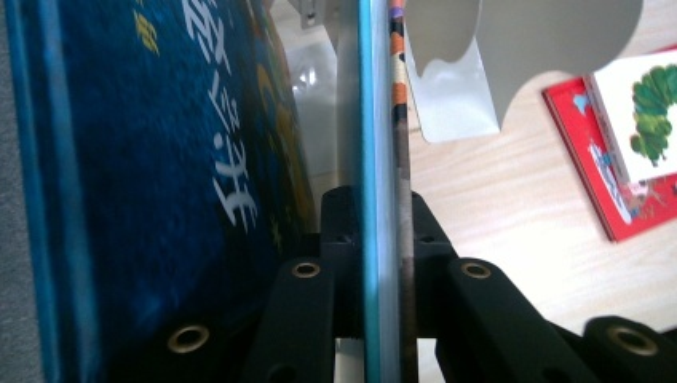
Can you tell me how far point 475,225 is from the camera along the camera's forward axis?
34.8cm

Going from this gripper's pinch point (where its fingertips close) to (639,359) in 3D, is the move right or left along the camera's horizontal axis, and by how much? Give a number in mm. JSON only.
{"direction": "right", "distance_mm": 35}

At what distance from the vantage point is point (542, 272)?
34.7cm

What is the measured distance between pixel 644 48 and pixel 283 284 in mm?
527

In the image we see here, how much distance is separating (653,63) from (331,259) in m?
0.472

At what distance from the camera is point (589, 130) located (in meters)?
0.366

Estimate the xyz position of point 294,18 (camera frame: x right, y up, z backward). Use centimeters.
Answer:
(-4.4, 17.4, -34.5)

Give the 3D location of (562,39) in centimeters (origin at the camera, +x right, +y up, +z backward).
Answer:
(17.5, 11.9, -26.8)

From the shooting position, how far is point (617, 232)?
13.80 inches

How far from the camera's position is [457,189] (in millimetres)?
352

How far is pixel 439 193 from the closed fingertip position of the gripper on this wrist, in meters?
0.254

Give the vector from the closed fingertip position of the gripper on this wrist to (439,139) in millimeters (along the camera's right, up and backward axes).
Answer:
(95, 61, -245)

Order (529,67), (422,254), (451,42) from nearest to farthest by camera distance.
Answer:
1. (422,254)
2. (451,42)
3. (529,67)

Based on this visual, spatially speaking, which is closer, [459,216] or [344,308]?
[344,308]

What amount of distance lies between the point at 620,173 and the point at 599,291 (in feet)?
0.402

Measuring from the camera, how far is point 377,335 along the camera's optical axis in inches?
2.69

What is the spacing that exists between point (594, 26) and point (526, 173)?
0.512 ft

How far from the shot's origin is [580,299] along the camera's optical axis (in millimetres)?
346

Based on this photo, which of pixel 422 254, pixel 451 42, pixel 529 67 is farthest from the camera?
pixel 529 67

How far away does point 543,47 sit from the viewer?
0.288 metres

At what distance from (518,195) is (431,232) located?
12.55 inches

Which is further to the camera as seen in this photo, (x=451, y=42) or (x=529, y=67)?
(x=529, y=67)

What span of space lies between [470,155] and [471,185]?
3.2 centimetres

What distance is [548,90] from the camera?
0.369 m

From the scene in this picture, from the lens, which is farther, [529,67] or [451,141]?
[451,141]

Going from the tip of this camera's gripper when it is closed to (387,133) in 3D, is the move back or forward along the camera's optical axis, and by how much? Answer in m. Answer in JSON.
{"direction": "back", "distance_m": 0.037}

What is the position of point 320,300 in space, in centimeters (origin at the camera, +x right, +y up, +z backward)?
(-0.3, -2.0, -6.4)
